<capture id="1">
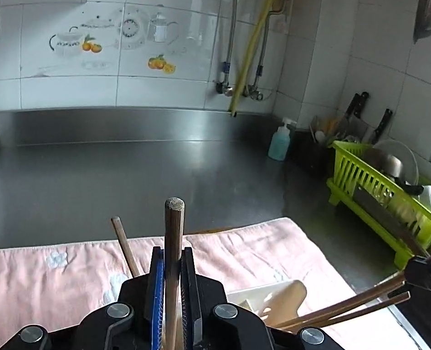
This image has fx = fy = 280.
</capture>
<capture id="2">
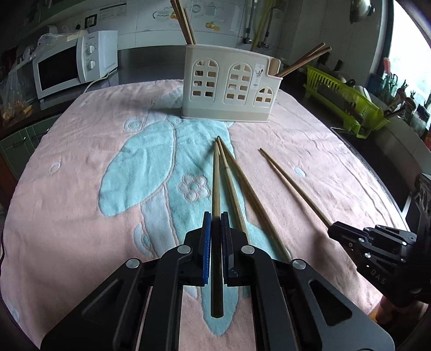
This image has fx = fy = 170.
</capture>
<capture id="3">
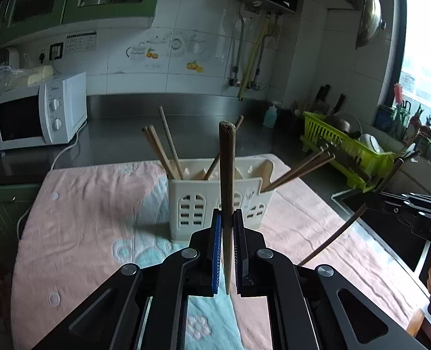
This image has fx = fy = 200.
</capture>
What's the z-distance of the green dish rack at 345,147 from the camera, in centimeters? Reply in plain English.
The range from the camera to the green dish rack at 345,147 is 64.9 cm.
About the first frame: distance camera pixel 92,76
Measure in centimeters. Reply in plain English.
From the lens, pixel 92,76 is about 81.0 cm away.
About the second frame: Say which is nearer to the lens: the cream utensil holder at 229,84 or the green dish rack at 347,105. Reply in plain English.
Checking the cream utensil holder at 229,84 against the green dish rack at 347,105, the one with less depth is the cream utensil holder.
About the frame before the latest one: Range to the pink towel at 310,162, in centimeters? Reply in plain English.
The range from the camera to the pink towel at 310,162 is 27.2 cm.
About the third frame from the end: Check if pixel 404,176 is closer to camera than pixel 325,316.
no
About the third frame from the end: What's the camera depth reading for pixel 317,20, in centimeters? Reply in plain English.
The camera sees pixel 317,20 at a depth of 89.2 cm.
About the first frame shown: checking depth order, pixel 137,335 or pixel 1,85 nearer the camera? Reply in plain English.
Of pixel 1,85 and pixel 137,335, the one nearer the lens is pixel 137,335.
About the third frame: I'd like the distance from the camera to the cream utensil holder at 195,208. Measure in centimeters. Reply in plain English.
The distance from the camera to the cream utensil holder at 195,208 is 31.0 cm.
